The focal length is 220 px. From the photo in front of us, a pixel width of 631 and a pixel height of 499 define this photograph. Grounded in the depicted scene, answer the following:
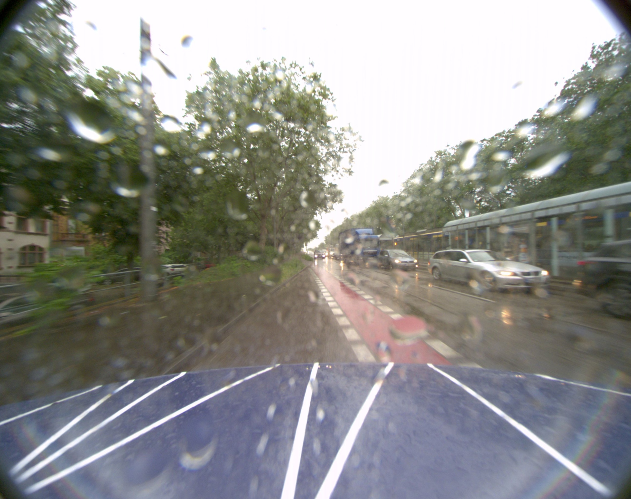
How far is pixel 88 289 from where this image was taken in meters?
4.72

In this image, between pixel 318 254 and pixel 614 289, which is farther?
pixel 318 254

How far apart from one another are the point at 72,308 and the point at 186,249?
28.2 m

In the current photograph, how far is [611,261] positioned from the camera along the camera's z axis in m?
4.62

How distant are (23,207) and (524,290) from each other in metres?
23.2

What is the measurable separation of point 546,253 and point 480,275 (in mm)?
3359

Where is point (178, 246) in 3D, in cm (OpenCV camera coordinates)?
(-1820, -70, 2918)

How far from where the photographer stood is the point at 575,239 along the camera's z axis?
23.9 ft

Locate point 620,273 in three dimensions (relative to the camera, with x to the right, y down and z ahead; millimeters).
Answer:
(5873, 405, 4282)

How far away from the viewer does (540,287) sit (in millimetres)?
6579

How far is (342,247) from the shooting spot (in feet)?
94.9

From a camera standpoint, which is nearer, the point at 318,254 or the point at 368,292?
the point at 368,292

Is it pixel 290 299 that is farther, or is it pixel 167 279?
pixel 167 279

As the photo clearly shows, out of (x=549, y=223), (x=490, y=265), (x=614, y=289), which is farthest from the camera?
(x=549, y=223)

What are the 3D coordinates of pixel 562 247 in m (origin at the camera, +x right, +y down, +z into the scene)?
(8.39, -0.15, 7.57)

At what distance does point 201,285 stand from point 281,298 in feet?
16.2

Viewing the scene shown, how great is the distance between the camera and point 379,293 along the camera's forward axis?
807 cm

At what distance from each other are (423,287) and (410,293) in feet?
5.43

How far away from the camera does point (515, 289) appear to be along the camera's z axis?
6.72 m

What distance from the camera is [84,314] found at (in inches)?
218

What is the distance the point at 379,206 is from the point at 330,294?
240 ft

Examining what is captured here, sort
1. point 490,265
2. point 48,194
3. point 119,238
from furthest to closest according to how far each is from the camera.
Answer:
point 119,238
point 48,194
point 490,265

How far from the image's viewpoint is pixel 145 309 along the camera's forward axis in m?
6.22
